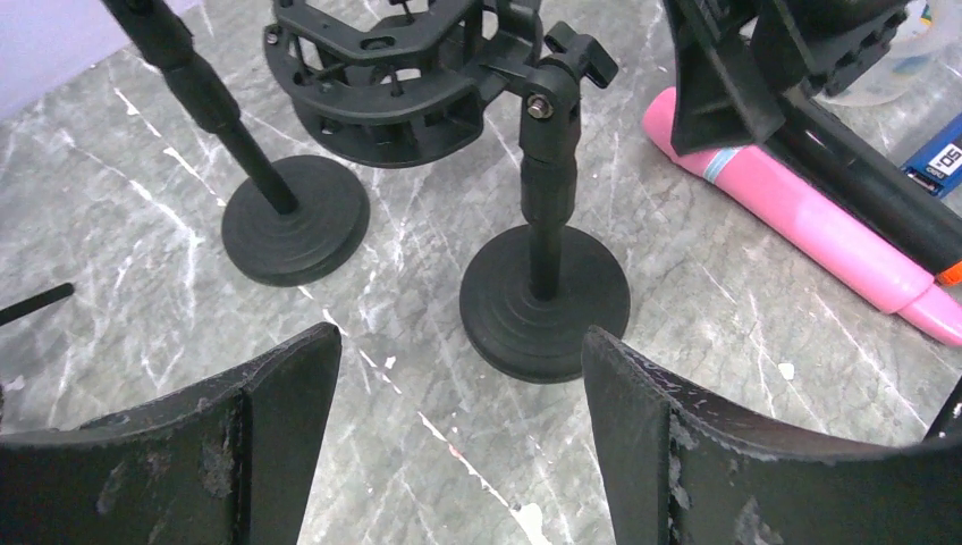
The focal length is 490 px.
What is the distance that the fingertips are from the short desk stand located at (x=545, y=298)? Roughly is fine. Looks like 0.16 m.
Horizontal alignment with the empty shock mount located at (x=386, y=70) requires moving which way, left or right? Left!
find the forward offset of the empty shock mount located at (x=386, y=70) from the fingertips along the gripper's pointing direction
Roughly is fine. 0.07 m more.
